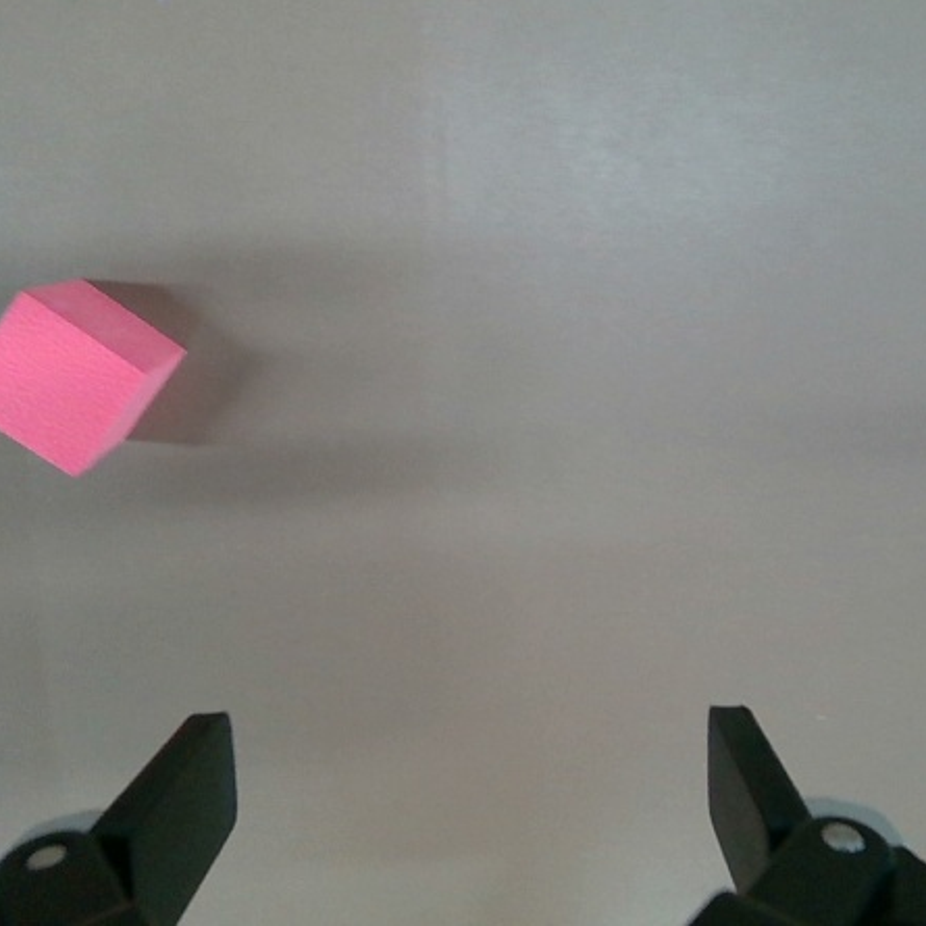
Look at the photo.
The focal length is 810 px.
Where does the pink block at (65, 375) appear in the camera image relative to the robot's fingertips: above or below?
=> above
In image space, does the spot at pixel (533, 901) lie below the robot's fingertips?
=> yes
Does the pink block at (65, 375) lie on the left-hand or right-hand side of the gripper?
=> left
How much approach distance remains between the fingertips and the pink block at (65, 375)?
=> 7.5 inches
